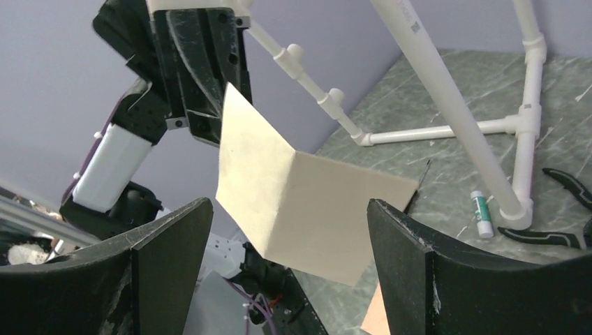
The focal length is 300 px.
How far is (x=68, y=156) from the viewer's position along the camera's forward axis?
73.8 centimetres

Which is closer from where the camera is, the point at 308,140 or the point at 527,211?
the point at 527,211

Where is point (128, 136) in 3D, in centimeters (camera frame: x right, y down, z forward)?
(-21.6, -3.7, 37.6)

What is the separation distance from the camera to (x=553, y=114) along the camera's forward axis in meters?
0.532

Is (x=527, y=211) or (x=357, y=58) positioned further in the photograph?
(x=357, y=58)

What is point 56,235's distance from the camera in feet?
2.372

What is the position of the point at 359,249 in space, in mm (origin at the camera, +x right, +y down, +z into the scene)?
(38, 55, 198)

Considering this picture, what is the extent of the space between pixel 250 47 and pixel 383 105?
39.5 cm

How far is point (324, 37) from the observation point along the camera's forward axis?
0.840 metres

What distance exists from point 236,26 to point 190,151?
0.624 m

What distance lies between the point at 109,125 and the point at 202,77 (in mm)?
216

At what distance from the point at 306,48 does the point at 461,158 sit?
49.0cm

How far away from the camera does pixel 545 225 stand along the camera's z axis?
0.446 metres

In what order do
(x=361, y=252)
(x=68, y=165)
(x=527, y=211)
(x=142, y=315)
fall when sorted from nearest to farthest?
(x=142, y=315) → (x=361, y=252) → (x=527, y=211) → (x=68, y=165)

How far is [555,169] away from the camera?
1.559 ft

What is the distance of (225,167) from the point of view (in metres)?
0.223

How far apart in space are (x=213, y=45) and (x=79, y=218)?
377 mm

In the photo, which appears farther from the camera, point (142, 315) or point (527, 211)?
point (527, 211)

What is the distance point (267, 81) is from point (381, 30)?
38.5 cm

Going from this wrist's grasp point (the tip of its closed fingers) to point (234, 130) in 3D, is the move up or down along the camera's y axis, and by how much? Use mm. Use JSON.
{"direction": "up", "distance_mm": 43}

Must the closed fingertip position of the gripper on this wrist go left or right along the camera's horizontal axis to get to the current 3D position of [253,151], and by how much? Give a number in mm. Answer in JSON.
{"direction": "left", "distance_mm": 24}

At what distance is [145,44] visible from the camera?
0.299m

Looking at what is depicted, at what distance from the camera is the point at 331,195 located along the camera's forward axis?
174mm

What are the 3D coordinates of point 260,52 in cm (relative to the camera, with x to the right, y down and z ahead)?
(-10.6, -29.5, 78.7)

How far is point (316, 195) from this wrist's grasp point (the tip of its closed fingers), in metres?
0.029

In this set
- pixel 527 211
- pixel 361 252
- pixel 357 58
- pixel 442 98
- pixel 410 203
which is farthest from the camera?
pixel 357 58

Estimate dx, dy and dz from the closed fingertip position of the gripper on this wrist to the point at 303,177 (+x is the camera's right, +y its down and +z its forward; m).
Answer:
(0.007, -0.012, 0.018)
